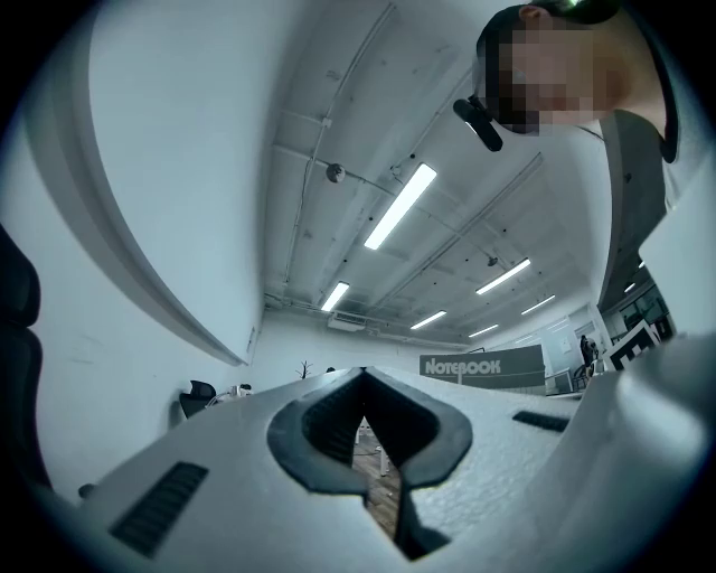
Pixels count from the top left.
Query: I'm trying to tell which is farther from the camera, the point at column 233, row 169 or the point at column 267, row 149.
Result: the point at column 267, row 149
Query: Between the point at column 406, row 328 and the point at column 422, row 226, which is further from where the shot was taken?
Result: the point at column 406, row 328
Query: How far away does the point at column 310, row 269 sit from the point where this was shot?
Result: about 3.45 m
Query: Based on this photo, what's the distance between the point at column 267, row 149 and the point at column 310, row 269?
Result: about 2.37 m
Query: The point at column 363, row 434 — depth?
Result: about 3.39 m
